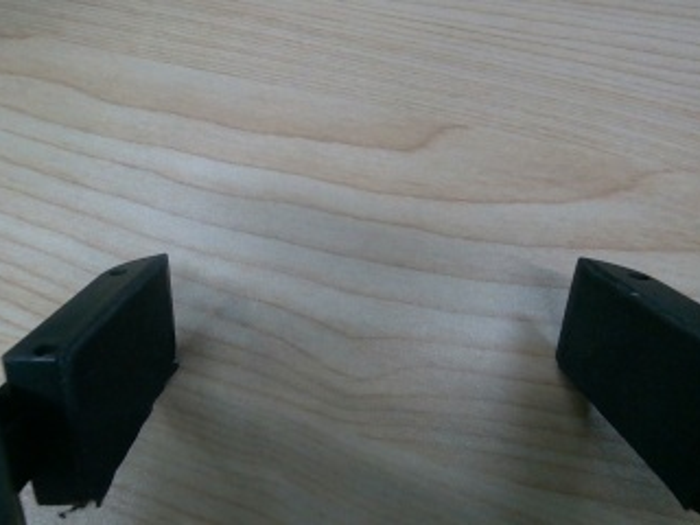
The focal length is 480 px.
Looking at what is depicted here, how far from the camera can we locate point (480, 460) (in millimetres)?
93

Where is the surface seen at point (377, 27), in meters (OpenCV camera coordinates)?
(0.008, -0.074, 0.151)

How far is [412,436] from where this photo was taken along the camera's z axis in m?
0.095

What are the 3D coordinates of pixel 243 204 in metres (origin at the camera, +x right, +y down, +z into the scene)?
(-0.027, -0.015, 0.117)

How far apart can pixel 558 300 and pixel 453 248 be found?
0.084 ft

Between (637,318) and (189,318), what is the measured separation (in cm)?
8.4

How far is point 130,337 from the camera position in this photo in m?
0.071

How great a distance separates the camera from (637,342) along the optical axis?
2.90 inches

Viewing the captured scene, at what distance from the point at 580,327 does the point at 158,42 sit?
0.461 feet

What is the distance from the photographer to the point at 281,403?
0.314 feet

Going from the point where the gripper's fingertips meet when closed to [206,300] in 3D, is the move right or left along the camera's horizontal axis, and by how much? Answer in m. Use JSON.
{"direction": "left", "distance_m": 0.034}

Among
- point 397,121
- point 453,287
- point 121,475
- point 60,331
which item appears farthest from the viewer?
point 397,121

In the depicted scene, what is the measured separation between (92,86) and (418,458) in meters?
0.133

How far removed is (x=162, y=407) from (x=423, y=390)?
0.175 feet

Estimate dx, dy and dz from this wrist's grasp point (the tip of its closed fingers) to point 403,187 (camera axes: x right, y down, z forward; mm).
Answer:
(12, -26, 10)

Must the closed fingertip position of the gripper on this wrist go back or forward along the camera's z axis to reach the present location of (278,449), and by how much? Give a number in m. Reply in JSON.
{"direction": "back", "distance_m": 0.021}

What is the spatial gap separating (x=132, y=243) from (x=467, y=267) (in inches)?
3.13

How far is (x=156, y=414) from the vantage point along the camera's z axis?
0.307 feet

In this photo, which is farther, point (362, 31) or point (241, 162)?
point (362, 31)

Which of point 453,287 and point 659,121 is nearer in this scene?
point 453,287

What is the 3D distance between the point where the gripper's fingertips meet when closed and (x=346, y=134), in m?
0.045

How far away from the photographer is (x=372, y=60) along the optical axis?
0.471ft

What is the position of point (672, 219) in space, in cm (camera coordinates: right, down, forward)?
(7.9, -1.0, 12.2)

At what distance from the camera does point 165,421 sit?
93 millimetres

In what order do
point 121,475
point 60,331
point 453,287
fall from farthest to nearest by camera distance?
point 453,287 → point 121,475 → point 60,331

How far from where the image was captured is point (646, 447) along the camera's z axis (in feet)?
0.239
